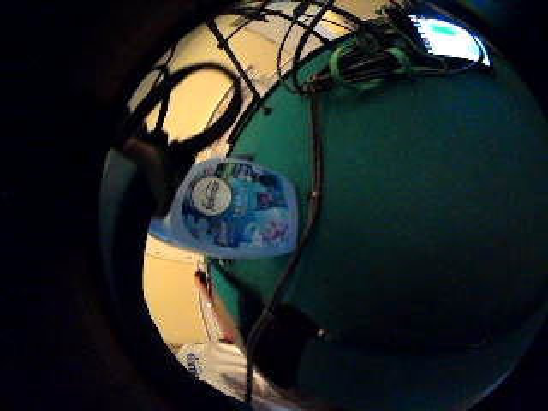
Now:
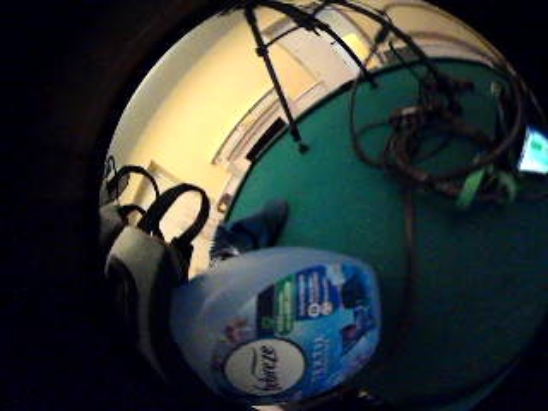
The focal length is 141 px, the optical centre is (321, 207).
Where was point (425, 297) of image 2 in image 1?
[335, 164]
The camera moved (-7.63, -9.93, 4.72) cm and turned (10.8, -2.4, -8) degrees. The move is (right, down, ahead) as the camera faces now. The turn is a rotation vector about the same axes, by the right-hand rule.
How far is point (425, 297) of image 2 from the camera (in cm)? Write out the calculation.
Same point in image 1: (335, 164)
Lens distortion: too large to triangulate
Depth ≈ 9.1 cm
